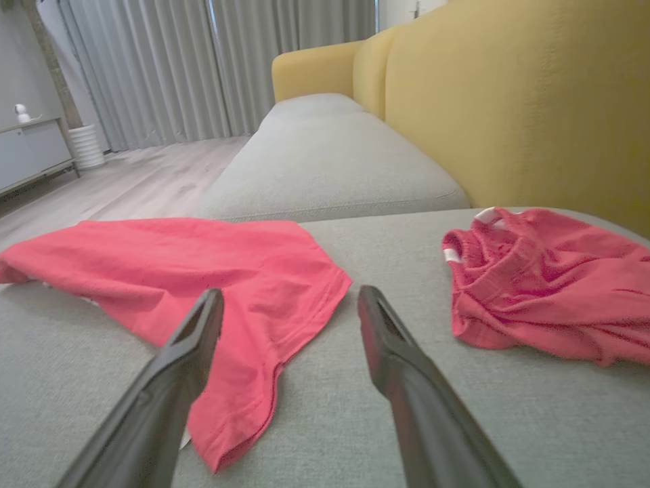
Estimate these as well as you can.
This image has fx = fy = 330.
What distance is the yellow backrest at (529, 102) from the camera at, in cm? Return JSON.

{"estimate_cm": 53.4}

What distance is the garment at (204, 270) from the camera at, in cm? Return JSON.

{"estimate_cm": 30.2}

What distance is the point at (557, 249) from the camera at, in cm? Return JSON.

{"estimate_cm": 29.6}

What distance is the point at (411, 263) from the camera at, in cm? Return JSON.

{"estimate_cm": 33.9}

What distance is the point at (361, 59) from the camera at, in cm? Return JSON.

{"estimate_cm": 214.8}

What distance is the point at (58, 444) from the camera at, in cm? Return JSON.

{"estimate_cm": 18.2}

